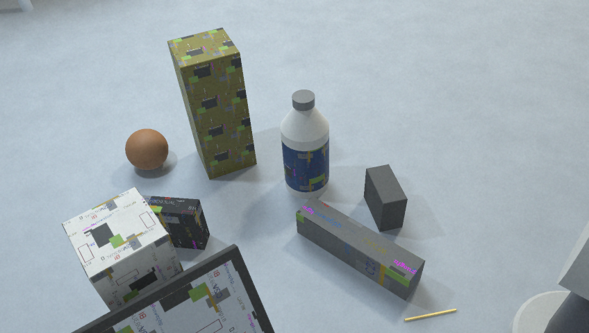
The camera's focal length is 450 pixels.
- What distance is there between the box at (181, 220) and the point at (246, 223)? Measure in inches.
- Around 4 inches.
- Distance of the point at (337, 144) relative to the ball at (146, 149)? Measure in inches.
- Roughly 12 inches in a straight line.
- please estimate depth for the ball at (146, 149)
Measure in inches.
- About 27 inches from the camera.
